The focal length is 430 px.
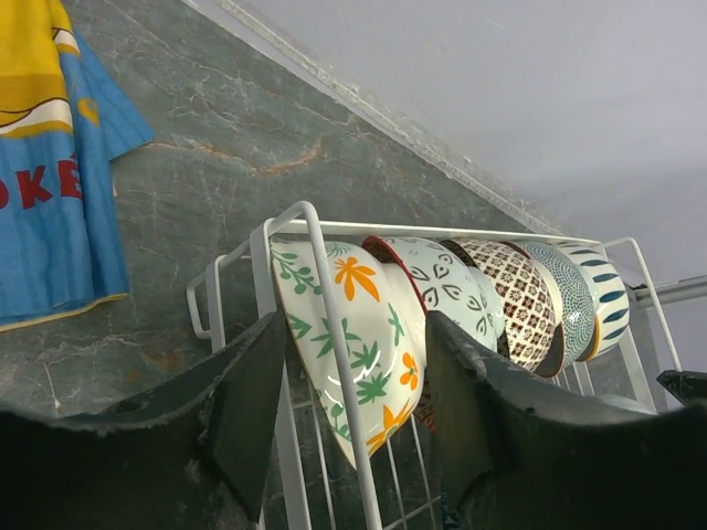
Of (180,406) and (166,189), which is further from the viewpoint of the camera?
(166,189)

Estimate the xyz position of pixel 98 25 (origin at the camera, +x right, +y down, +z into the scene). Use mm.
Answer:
(-171, -156, 279)

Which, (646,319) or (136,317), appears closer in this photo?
(136,317)

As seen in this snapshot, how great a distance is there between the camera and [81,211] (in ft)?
0.68

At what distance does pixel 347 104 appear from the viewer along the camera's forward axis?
16.31 inches

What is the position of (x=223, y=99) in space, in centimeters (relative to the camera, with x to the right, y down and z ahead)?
(-10.4, -12.5, 32.7)

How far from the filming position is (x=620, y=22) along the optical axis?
32.9cm

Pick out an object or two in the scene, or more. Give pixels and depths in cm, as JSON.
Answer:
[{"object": "floral bowl", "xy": [365, 320], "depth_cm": 17.7}]

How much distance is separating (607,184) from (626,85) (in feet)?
0.53

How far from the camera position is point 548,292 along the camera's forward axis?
0.28 m

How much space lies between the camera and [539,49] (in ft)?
1.15

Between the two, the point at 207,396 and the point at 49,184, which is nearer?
the point at 207,396

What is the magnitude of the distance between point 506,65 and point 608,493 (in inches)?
15.41

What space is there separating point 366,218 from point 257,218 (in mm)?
109

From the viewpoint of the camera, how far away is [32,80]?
0.700 ft

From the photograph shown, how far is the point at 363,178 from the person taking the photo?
40.3 centimetres

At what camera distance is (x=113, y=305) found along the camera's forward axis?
0.24m

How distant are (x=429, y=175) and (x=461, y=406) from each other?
0.41 metres
